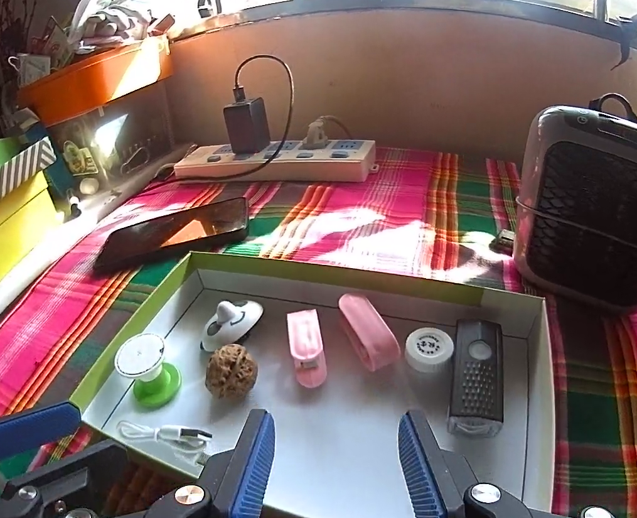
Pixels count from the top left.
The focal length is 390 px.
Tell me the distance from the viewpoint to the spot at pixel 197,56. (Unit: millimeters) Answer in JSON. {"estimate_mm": 569}
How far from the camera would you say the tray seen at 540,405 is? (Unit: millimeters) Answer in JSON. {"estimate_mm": 157}
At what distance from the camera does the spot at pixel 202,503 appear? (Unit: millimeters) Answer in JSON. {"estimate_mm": 69}
